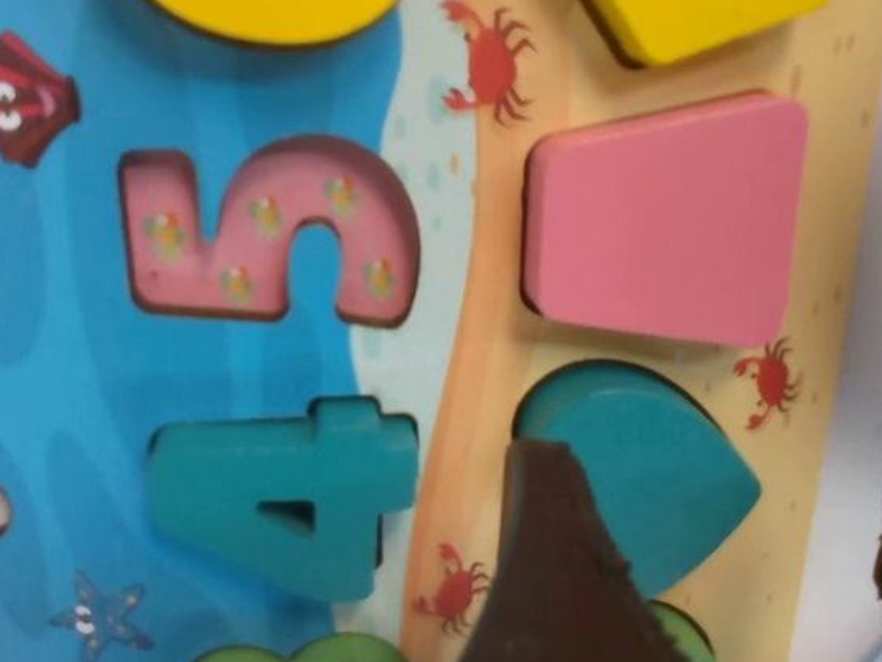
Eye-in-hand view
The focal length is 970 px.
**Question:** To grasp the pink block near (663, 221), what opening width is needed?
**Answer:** Around 3.5 centimetres across.

